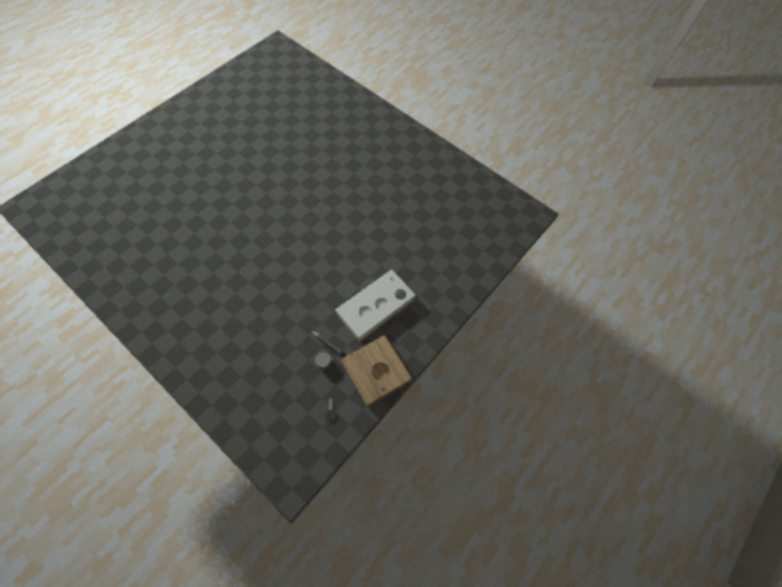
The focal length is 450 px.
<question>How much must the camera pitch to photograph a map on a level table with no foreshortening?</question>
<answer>~26°</answer>
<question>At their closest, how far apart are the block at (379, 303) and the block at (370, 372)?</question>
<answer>~2.1 centimeters</answer>
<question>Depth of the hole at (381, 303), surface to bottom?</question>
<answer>~0.6 centimeters</answer>
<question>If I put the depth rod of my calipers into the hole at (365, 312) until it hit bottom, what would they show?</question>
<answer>~0.5 centimeters</answer>
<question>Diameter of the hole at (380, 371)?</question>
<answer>~3.6 centimeters</answer>
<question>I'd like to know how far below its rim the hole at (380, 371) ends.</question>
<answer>~1.2 centimeters</answer>
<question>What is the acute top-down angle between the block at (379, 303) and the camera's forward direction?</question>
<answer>~47°</answer>
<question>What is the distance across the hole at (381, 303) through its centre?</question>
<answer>~2.9 centimeters</answer>
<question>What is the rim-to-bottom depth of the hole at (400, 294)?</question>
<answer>~2.0 centimeters</answer>
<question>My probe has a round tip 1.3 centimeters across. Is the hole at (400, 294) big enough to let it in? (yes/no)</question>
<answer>Yes</answer>
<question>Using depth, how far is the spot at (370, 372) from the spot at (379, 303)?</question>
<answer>~14.9 centimeters</answer>
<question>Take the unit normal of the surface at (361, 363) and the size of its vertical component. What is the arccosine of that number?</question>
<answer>~0°</answer>
